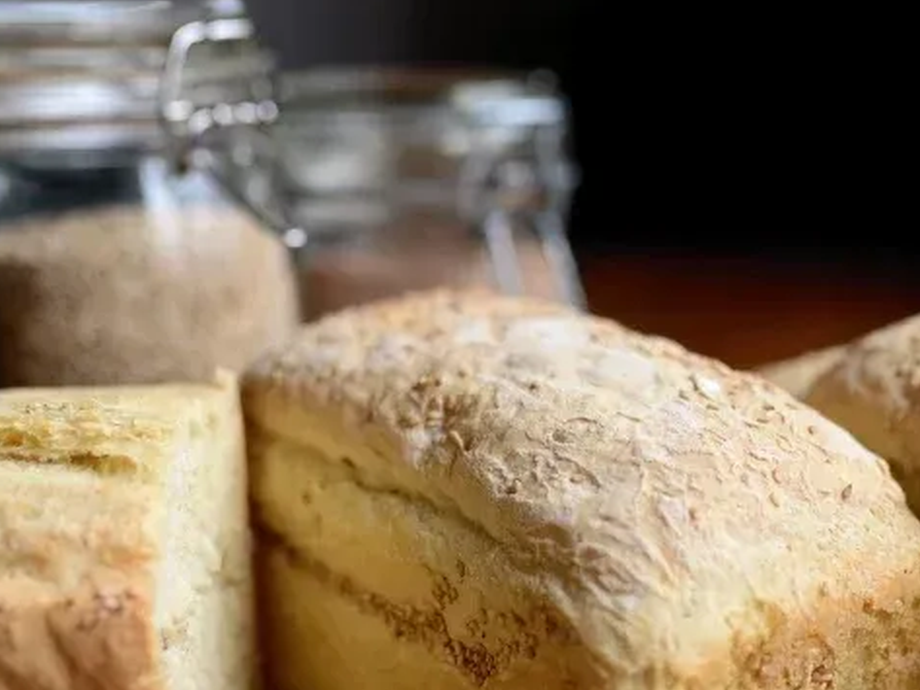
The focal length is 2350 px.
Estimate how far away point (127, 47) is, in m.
0.731
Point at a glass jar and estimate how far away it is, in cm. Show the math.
Position in the image: (100, 193)
Opposite edges: (88, 2), (111, 383)
Span in pixels = √((111 − 88)² + (383 − 2)²) = 382 px
Real span ≈ 11.8 cm
Distance from the camera = focal length × real span / span in pixels = 2350 × 11.8 / 382 = 72.6 cm
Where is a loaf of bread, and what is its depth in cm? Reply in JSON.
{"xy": [594, 589], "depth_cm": 56.7}
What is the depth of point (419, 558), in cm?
61.2
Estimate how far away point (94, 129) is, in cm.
73.2
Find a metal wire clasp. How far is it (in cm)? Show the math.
Position in the image: (222, 117)
Opposite edges: (181, 26), (290, 247)
Span in pixels = √((290 − 181)² + (247 − 26)²) = 246 px
Real span ≈ 7.8 cm
Distance from the camera = focal length × real span / span in pixels = 2350 × 7.8 / 246 = 74.5 cm
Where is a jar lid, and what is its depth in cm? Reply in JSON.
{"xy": [86, 59], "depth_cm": 72.5}
